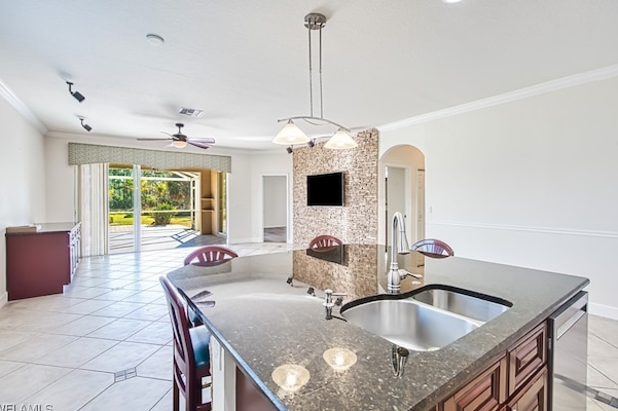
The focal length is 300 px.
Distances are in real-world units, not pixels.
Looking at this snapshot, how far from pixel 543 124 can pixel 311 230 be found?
5264 millimetres

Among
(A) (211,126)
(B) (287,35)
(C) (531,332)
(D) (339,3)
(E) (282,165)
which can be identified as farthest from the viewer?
(E) (282,165)

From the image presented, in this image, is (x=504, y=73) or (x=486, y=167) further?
(x=486, y=167)

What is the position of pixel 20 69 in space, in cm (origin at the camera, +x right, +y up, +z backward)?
(-311, 147, -324)

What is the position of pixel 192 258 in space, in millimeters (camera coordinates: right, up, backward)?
(-948, -431, -2461)

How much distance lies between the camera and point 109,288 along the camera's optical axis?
4.48 m

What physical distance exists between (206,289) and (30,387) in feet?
5.79

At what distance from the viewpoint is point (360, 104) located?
4414 millimetres

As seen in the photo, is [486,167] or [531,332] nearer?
[531,332]

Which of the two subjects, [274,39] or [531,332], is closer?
[531,332]

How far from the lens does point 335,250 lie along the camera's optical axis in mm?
2714

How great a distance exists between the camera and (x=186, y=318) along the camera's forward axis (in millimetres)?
1322

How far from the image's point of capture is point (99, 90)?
386 centimetres

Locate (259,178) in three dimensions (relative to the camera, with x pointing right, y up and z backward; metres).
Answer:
(-1.47, 0.82, -8.96)

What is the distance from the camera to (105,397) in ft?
6.72

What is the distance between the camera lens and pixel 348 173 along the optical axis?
6.62 metres

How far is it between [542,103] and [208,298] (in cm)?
438

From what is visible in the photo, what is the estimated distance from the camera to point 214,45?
2708 mm

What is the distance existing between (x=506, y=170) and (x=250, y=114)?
153 inches

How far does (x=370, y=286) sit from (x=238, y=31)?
7.39 feet

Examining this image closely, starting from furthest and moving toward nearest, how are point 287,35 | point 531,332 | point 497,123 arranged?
point 497,123 → point 287,35 → point 531,332

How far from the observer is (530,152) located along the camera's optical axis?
3.78 meters

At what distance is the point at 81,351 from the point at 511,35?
4.58m
